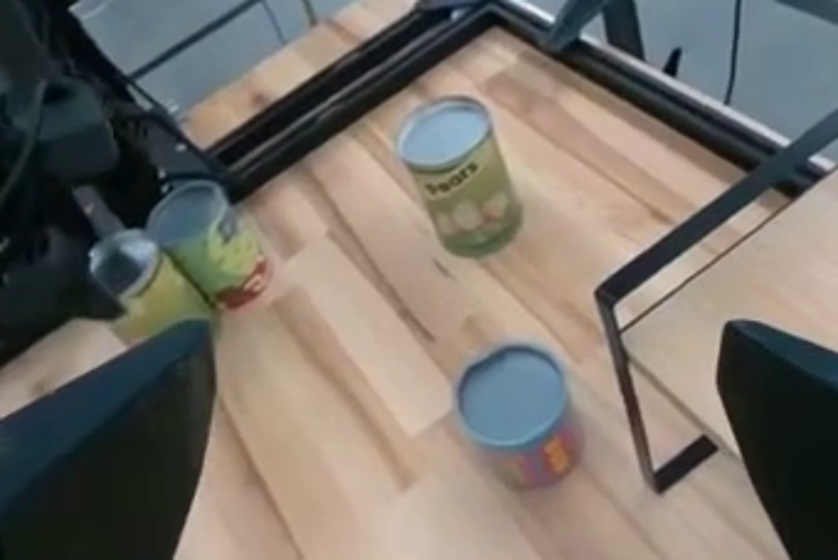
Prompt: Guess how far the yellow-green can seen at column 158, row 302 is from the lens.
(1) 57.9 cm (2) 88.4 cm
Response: 1

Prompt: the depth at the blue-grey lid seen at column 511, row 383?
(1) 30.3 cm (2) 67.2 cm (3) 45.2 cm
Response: 3

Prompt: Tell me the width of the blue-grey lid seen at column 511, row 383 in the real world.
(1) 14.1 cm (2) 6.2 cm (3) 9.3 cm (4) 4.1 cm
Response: 2

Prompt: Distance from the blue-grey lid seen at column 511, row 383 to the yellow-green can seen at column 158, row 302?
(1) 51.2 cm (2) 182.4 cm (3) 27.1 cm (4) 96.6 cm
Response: 3

